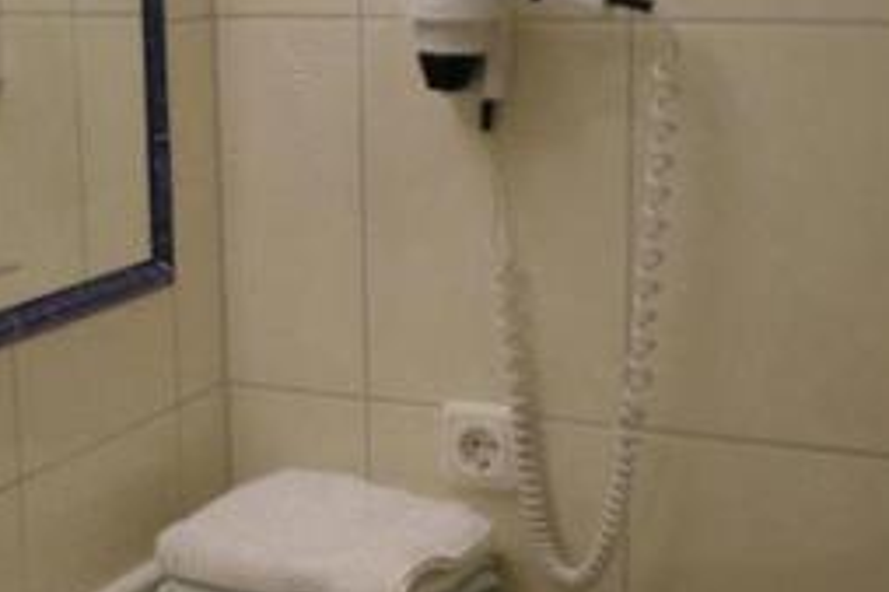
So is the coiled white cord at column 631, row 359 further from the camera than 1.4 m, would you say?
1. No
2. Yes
2.
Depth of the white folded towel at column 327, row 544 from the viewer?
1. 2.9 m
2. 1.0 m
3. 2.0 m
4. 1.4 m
1.
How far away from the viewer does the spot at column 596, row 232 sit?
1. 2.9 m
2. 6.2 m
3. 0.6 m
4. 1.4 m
1.
